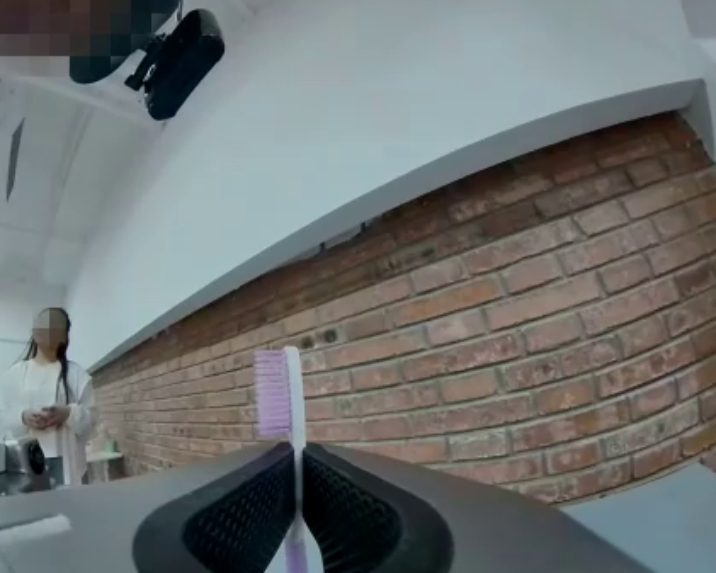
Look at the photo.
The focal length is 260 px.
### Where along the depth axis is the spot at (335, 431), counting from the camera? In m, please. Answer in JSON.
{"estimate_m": 0.551}

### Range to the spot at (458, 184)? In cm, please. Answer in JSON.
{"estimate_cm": 56.1}

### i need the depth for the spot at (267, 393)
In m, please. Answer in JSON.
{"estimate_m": 0.096}

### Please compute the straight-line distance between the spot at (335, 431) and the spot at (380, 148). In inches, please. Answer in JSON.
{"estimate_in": 24.6}

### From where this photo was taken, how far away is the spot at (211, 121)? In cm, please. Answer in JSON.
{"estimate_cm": 88.4}

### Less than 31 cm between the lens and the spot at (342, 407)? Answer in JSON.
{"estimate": false}

